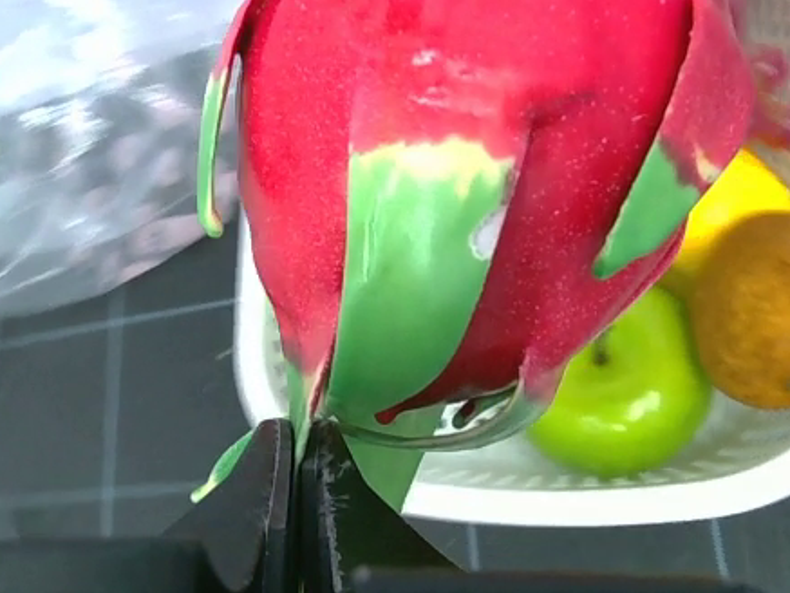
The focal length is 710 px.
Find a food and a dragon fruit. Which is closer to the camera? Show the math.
Food: at (781, 299), depth: about 21.4 cm
Dragon fruit: at (492, 111), depth: about 8.9 cm
Depths: 8.9 < 21.4
Closer: dragon fruit
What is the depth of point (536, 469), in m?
0.30
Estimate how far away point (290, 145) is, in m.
0.11
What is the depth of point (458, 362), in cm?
11.0
